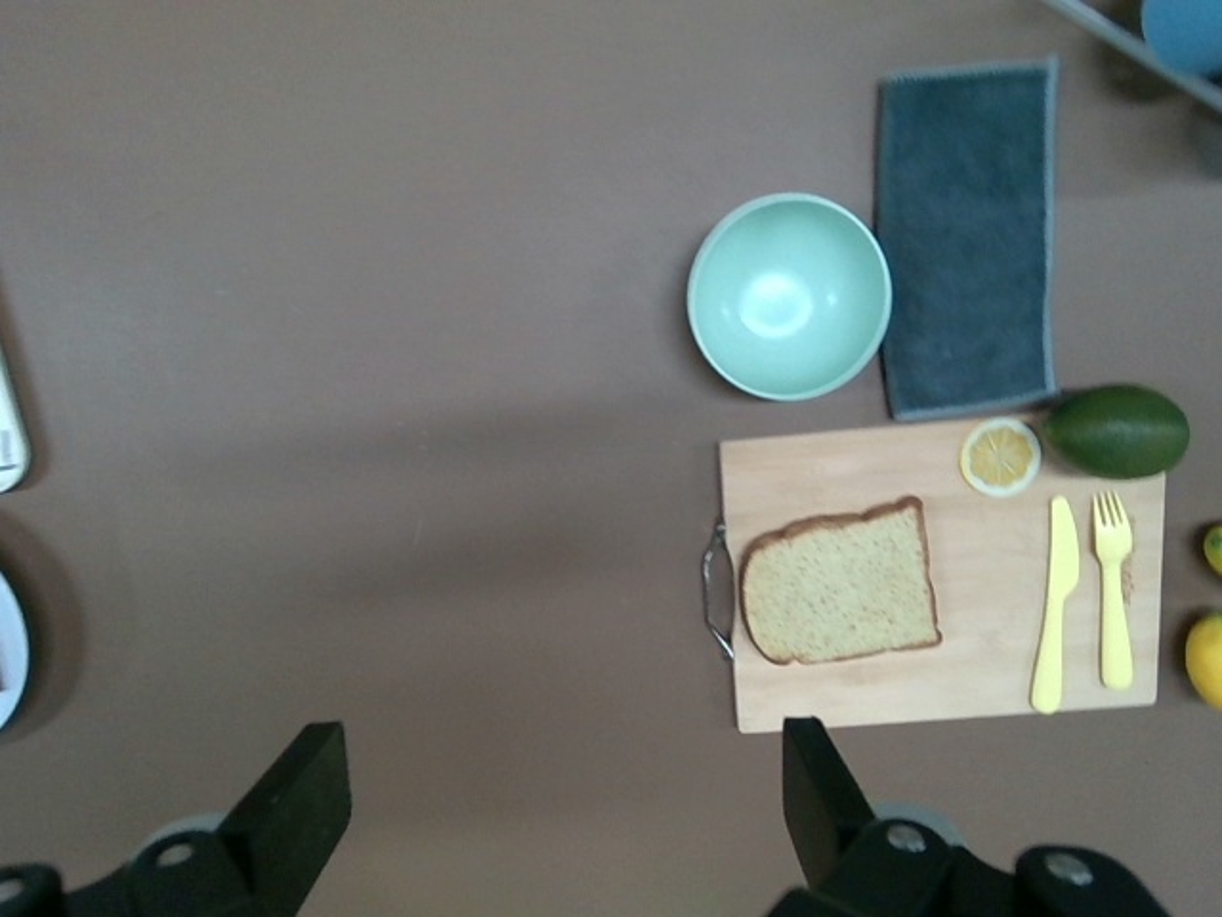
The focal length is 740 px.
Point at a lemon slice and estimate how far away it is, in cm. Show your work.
Position in the image: (999, 459)
Opposite edges: (961, 456), (1039, 456)
Size in pixels = 1039 - 961 = 78 px
Physical size ≈ 5.8 cm
Depth = focal length · physical size / size in pixels = 740 · 5.8 / 78 = 55.0 cm
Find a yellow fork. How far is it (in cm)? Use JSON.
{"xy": [1114, 533], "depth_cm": 54.7}
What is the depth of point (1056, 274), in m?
0.535
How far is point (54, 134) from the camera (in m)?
0.534
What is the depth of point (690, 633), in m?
0.588
